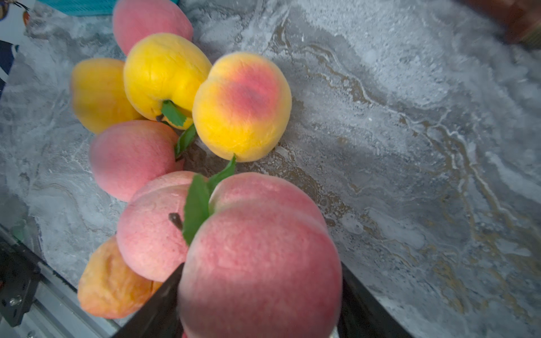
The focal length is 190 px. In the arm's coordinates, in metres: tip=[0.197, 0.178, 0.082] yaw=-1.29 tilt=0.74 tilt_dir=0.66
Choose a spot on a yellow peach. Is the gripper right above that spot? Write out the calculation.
Yellow peach: at (241, 110)
Spot straight below the gripper: (290, 246)
Error right in the picture ≈ -0.017 m
Error up in the picture ≈ 0.087 m
Picture right, in the arm's axes = (cos(yaw), sin(yaw)) = (cos(-1.29), sin(-1.29)) = (0.277, -0.961)
Picture up, in the arm's axes = (-sin(yaw), cos(yaw)) = (0.961, 0.277)
Move = error right * picture right + error up * picture up = -0.017 * (0.277, -0.961) + 0.087 * (0.961, 0.277) = (0.079, 0.040) m
Goal = tip + move = (0.197, 0.178) + (0.079, 0.040) = (0.276, 0.218) m
Length of the move = sqrt(0.079^2 + 0.040^2) = 0.089 m
Lined up (within 0.02 m)? 0.089 >= 0.02, so no
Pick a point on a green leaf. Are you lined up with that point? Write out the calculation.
Green leaf: at (186, 137)
Spot straight below the gripper: (290, 246)
Error right in the picture ≈ -0.094 m
Error up in the picture ≈ 0.093 m
Picture right, in the arm's axes = (cos(yaw), sin(yaw)) = (cos(-1.29), sin(-1.29)) = (0.277, -0.961)
Picture up, in the arm's axes = (-sin(yaw), cos(yaw)) = (0.961, 0.277)
Move = error right * picture right + error up * picture up = -0.094 * (0.277, -0.961) + 0.093 * (0.961, 0.277) = (0.063, 0.116) m
Goal = tip + move = (0.197, 0.178) + (0.063, 0.116) = (0.260, 0.294) m
Length of the move = sqrt(0.063^2 + 0.116^2) = 0.132 m
Lined up (within 0.02 m)? 0.132 >= 0.02, so no
